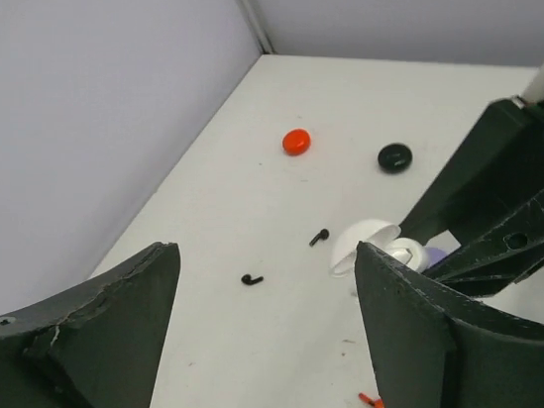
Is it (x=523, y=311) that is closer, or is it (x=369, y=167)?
(x=523, y=311)

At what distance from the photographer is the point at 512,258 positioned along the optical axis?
215 mm

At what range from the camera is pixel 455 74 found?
63.2 cm

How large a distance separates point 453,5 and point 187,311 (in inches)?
24.66

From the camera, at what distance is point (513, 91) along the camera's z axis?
0.57 metres

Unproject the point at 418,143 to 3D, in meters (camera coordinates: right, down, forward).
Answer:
(0.219, -0.091, 0.585)

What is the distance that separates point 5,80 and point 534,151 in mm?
627

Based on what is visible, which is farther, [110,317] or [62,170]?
[62,170]

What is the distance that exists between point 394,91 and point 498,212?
19.18 inches

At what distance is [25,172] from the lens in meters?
0.58

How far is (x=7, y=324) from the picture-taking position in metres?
0.07

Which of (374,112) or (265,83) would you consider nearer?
(374,112)

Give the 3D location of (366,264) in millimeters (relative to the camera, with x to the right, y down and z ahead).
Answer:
(32, 21, 134)

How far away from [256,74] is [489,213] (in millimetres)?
705

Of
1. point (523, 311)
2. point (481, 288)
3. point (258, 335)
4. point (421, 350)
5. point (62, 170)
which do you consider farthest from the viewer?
point (62, 170)

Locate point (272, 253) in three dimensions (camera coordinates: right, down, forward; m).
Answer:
(0.001, 0.072, 0.574)

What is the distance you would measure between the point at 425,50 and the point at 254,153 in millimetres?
359

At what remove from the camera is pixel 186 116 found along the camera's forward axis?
795 millimetres

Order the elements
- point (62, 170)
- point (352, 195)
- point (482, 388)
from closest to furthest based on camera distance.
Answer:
point (482, 388), point (352, 195), point (62, 170)

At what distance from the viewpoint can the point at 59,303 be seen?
0.09m

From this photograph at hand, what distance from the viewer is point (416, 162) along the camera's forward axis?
566 millimetres

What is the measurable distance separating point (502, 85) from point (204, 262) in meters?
0.53

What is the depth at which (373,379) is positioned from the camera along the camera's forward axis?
42.9 cm
